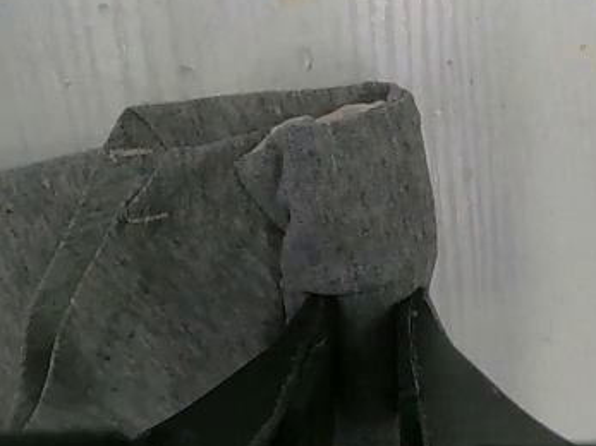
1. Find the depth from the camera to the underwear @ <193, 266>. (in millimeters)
143
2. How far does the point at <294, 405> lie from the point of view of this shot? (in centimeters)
8.5
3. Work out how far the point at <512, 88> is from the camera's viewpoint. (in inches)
5.8
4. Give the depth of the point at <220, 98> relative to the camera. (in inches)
5.5
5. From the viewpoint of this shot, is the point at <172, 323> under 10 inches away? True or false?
true
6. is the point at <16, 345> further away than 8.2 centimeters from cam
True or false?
true
